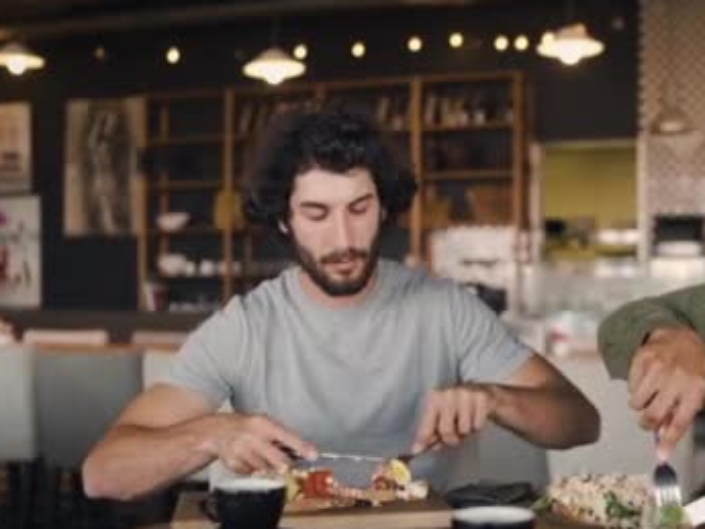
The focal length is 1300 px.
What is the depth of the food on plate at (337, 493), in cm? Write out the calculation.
Edges: (286, 492), (428, 486)
Actual size ≈ 21.7 cm
Size in pixels = √((428 − 286)² + (492 − 486)²) = 142 px
Distance = focal length × actual size ÷ size in pixels = 1300 × 21.7 ÷ 142 = 198.7 cm
